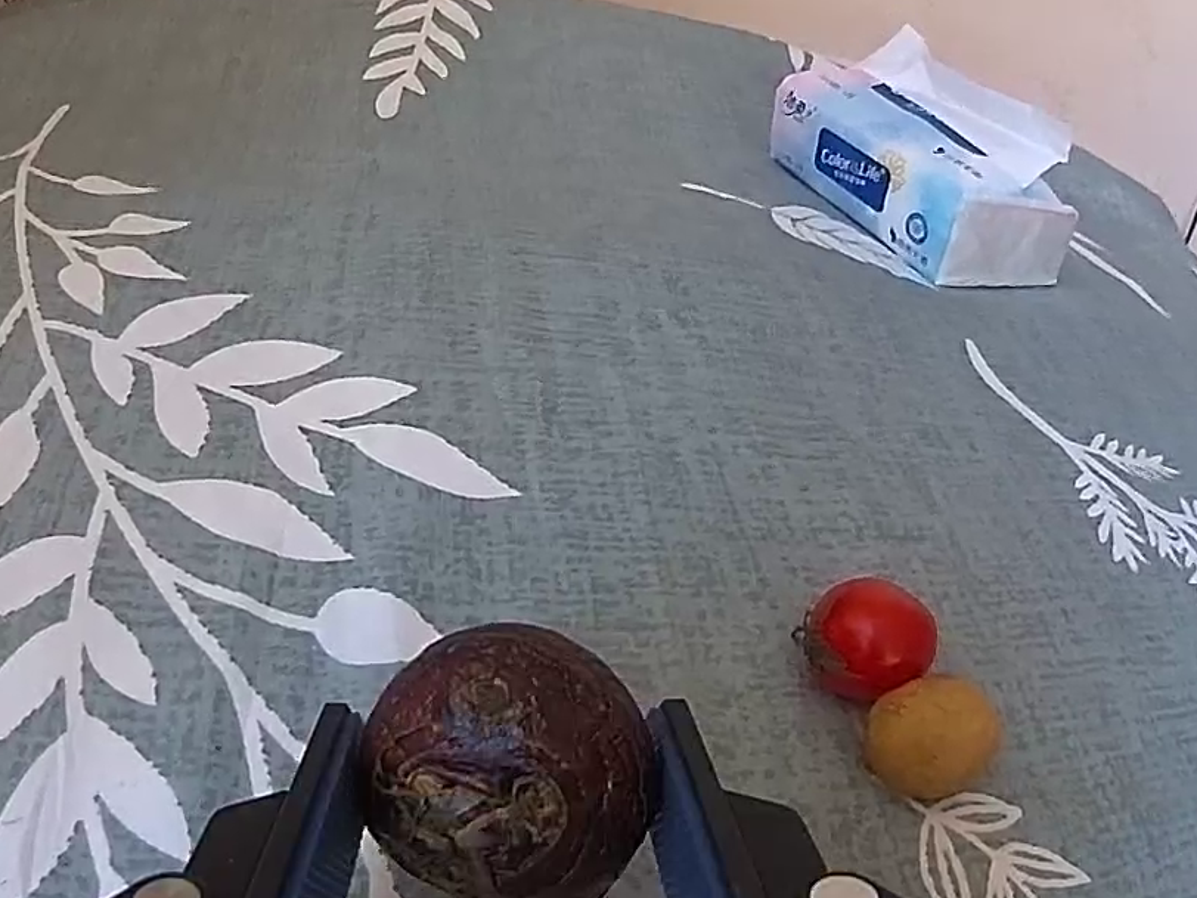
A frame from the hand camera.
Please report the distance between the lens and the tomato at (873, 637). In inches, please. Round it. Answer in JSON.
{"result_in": 7}
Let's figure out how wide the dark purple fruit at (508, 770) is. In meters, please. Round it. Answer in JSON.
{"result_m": 0.04}
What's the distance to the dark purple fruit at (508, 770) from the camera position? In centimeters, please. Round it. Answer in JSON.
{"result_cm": 10}
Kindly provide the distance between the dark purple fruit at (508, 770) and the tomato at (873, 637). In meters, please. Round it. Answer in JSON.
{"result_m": 0.10}
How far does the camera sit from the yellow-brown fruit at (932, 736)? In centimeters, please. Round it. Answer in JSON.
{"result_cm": 15}
